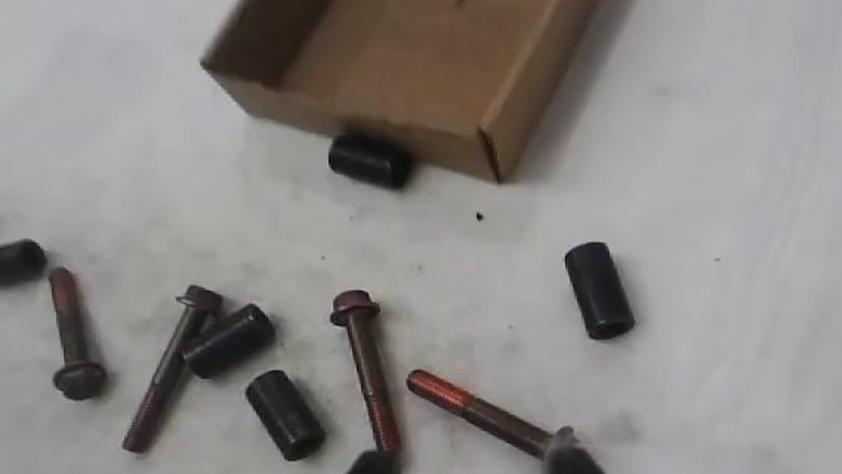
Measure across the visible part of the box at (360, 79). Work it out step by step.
Real span ≈ 15.1 cm
Opposite edges: (216, 79), (558, 79)
Span in pixels = 558 − 216 = 342 px
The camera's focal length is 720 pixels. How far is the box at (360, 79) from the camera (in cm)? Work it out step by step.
Distance from the camera = focal length × real span / span in pixels = 720 × 15.1 / 342 = 31.8 cm
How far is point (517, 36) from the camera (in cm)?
33.2
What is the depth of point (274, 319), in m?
0.31
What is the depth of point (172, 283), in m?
0.33
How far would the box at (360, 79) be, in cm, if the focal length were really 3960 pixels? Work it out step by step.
Distance from the camera = focal length × real span / span in pixels = 3960 × 15.1 / 342 = 174.8 cm
